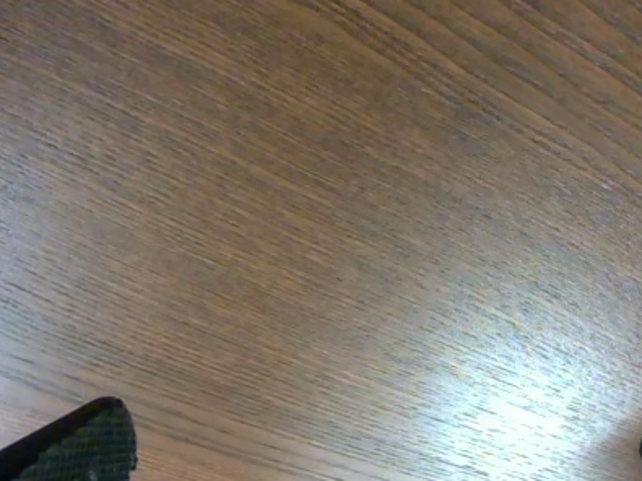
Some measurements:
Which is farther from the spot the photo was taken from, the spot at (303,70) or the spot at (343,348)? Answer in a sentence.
The spot at (343,348) sits farther back.
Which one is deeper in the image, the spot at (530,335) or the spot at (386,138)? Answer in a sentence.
The spot at (530,335) is farther.
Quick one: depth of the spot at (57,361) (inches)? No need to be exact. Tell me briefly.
Close to 8 inches.
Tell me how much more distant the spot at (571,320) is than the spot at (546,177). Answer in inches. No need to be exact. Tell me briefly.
by 1 inch
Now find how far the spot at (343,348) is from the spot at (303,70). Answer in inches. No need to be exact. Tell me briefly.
Just about 4 inches.
